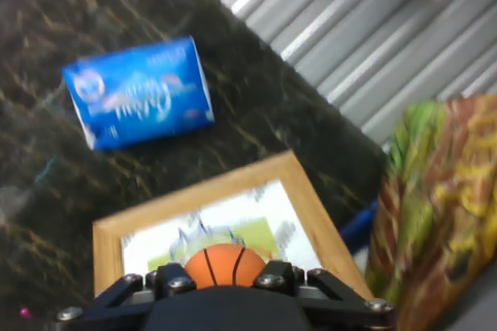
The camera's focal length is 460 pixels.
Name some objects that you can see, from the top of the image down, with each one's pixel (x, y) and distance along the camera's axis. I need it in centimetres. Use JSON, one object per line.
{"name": "blue tissue pack", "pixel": [124, 98], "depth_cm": 48.3}
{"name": "wooden picture frame", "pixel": [333, 255], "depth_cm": 45.7}

